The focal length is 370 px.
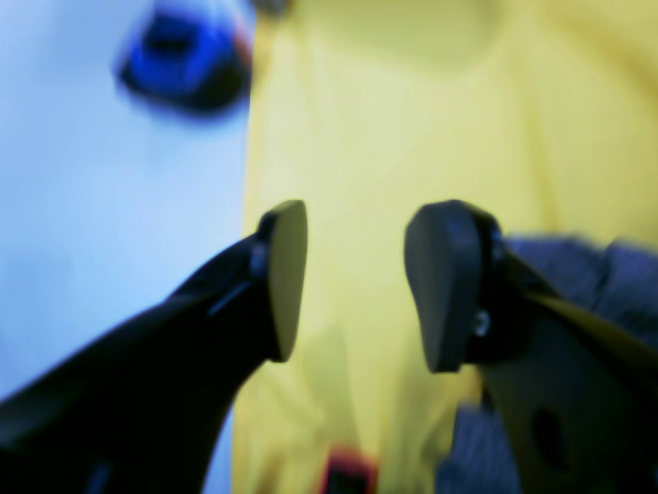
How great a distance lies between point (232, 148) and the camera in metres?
0.29

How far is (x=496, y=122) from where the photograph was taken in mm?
255

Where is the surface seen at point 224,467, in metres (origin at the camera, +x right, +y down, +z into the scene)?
(-0.063, 0.136, 0.237)

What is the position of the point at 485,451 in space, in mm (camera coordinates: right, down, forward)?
(84, 110, 189)

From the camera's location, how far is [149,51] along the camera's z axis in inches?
11.32

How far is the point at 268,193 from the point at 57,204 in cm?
16.6

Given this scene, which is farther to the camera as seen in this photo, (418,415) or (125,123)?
(125,123)

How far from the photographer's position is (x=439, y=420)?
213 mm

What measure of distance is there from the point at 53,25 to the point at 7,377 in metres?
0.30

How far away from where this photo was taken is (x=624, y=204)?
0.728 feet

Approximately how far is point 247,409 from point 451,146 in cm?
22.2

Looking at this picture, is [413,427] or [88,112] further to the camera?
[88,112]

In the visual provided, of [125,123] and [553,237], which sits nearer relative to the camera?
[553,237]

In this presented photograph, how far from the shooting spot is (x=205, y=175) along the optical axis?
11.41 inches

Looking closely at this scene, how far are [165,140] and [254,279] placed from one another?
25.9 centimetres

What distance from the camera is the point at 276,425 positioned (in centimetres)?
23.4

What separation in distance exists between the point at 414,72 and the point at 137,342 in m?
0.28

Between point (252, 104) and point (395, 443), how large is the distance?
260 millimetres

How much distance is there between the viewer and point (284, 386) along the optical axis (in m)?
0.24

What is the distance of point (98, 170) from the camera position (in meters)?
0.31

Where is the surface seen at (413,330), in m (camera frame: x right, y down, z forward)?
(0.054, 0.053, 0.232)
